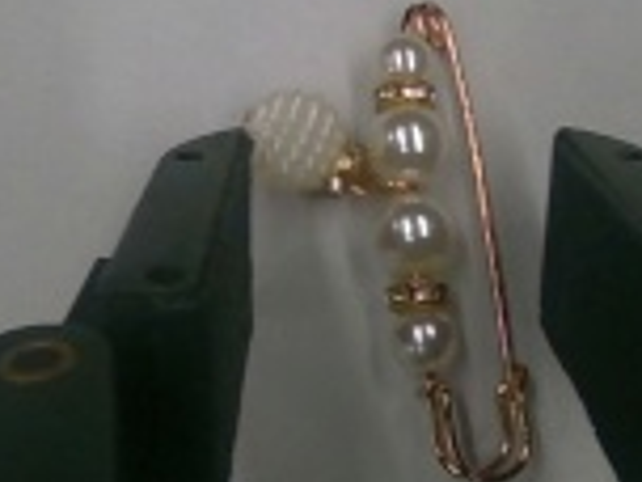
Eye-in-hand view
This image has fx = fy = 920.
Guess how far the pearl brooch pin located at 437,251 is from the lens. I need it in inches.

About 4.4 inches.

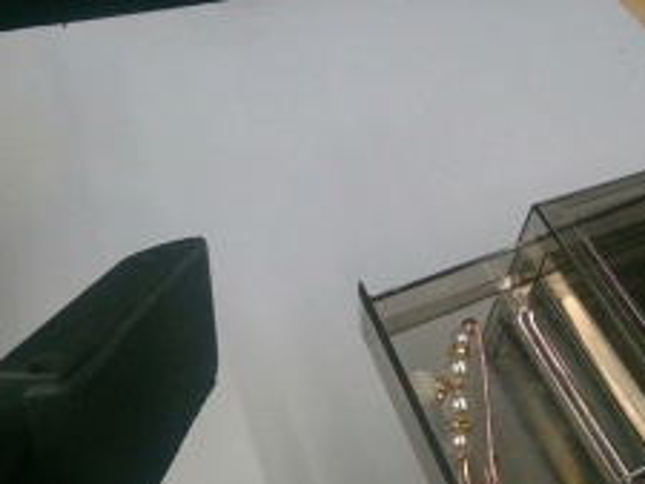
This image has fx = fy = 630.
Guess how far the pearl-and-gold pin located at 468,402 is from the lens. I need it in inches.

About 8.6 inches.

